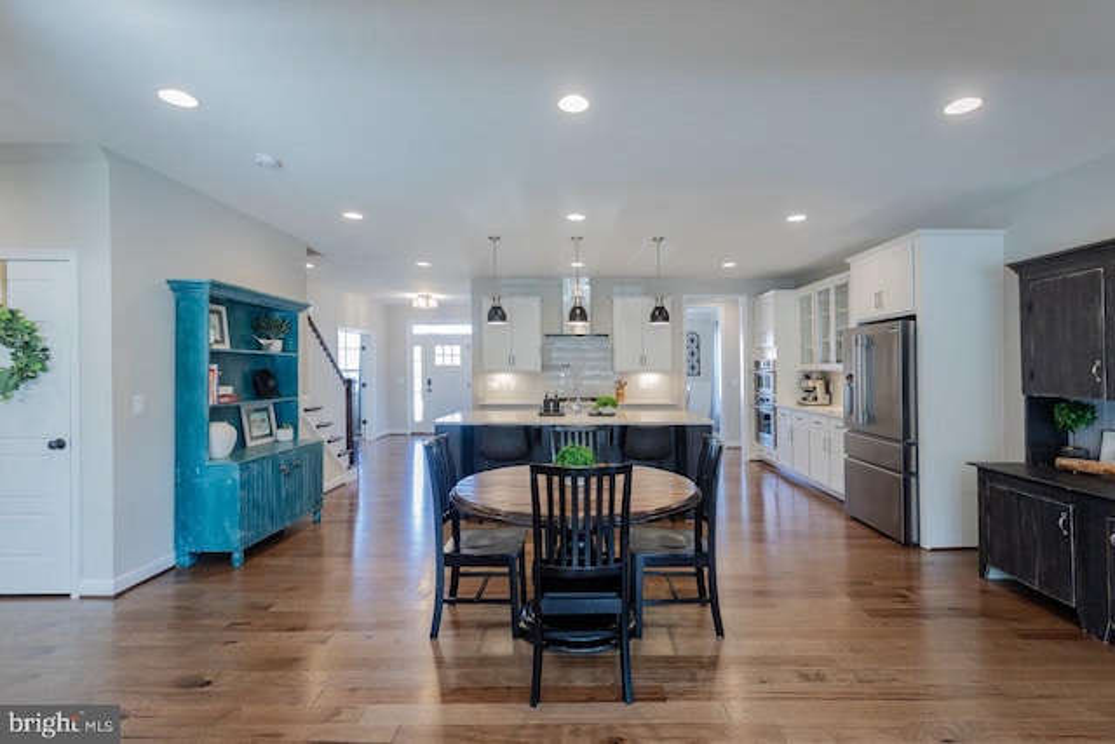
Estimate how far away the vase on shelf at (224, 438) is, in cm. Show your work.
Edges: (223, 421), (223, 459)
True span ≈ 27.8 cm
Span in the image = 459 - 421 = 38 px
Focal length ≈ 540 px
Depth = focal length * true span / span in the image = 540 * 27.8 / 38 = 395.1 cm
